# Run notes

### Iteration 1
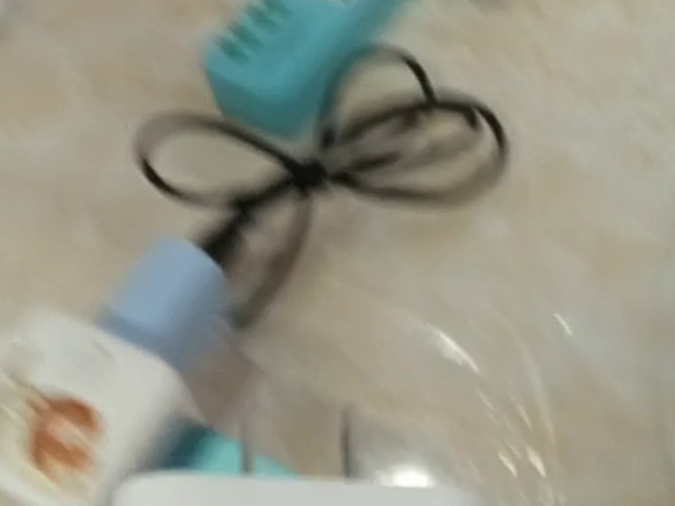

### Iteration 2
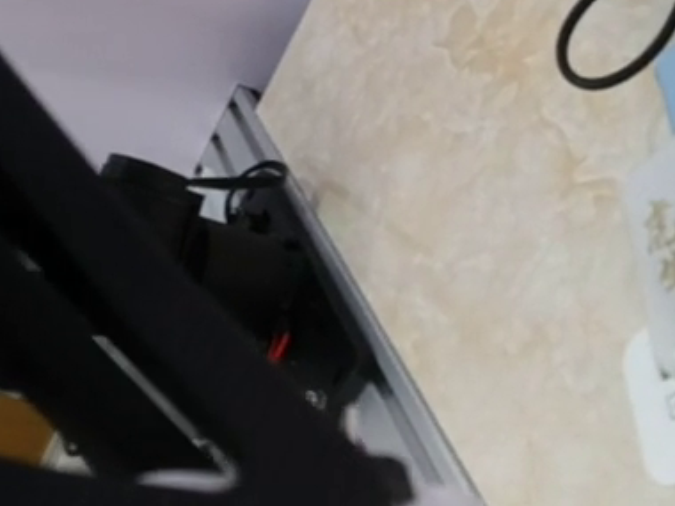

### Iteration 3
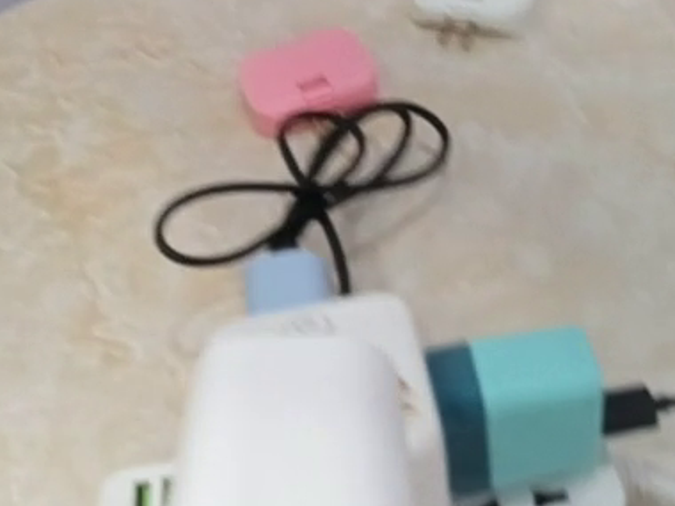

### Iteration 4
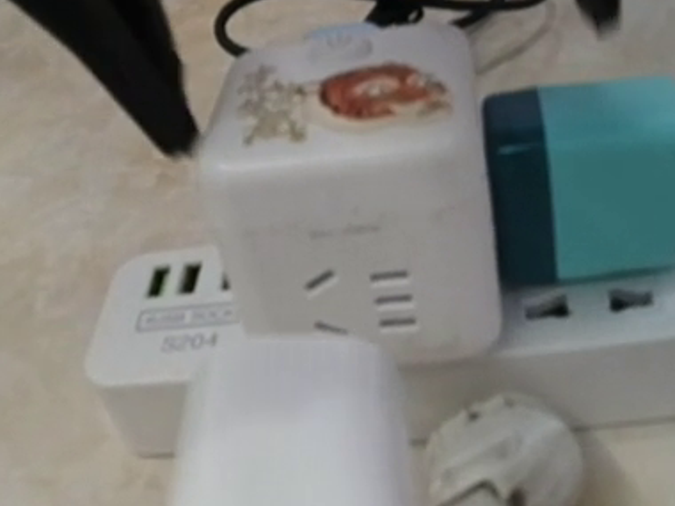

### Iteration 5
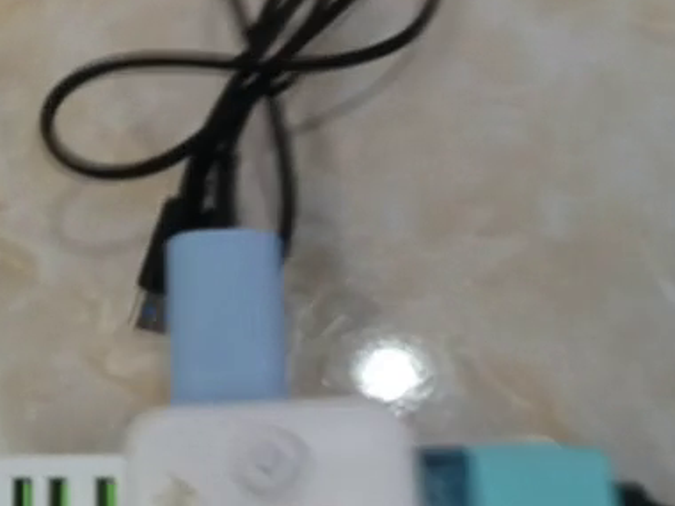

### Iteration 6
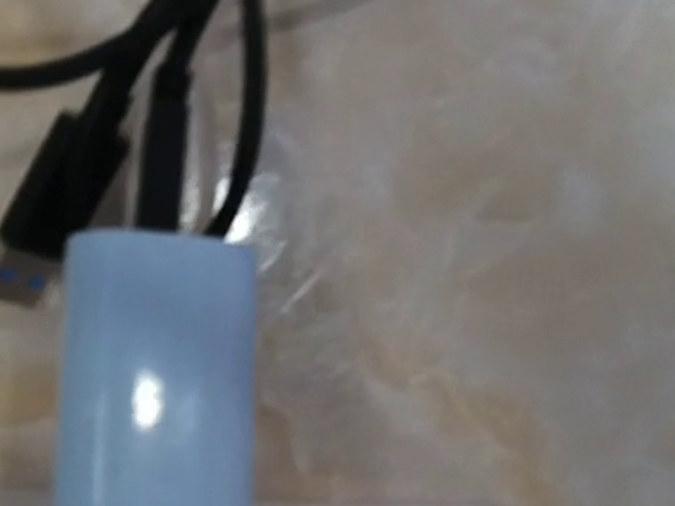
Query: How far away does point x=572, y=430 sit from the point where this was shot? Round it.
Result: 21 centimetres.
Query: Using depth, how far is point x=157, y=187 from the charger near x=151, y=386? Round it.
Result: 4 centimetres.
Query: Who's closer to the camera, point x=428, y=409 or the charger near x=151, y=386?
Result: The charger near x=151, y=386.
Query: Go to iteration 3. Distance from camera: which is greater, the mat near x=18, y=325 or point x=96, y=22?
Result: Point x=96, y=22.
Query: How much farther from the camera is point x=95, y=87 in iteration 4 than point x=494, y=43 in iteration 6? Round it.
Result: 18 centimetres.
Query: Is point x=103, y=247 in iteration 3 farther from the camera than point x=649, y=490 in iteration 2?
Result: Yes.
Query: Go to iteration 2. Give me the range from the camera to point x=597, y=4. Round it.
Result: 36 centimetres.
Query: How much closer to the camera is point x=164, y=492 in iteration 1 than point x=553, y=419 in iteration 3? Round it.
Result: 15 centimetres.
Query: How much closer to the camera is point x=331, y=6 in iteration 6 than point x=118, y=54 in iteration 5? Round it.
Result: 9 centimetres.
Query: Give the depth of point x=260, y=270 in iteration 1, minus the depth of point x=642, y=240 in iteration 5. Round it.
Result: 8 centimetres.
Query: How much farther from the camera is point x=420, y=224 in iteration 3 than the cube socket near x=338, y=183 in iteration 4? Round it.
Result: 21 centimetres.
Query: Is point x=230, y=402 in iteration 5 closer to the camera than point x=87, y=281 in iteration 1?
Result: Yes.
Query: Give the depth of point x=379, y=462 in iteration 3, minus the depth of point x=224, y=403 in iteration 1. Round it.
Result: -25 centimetres.
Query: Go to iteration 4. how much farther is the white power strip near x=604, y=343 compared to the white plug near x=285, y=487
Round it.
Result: 11 centimetres.
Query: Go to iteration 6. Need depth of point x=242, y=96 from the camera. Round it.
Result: 19 centimetres.
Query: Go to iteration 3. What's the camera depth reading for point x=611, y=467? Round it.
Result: 26 centimetres.
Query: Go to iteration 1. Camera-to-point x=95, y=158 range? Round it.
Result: 41 centimetres.
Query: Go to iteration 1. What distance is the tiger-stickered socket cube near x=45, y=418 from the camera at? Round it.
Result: 25 centimetres.
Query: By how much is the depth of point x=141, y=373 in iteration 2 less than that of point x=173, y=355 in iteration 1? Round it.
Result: 20 centimetres.
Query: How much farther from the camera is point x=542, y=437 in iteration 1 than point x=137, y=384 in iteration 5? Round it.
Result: 6 centimetres.
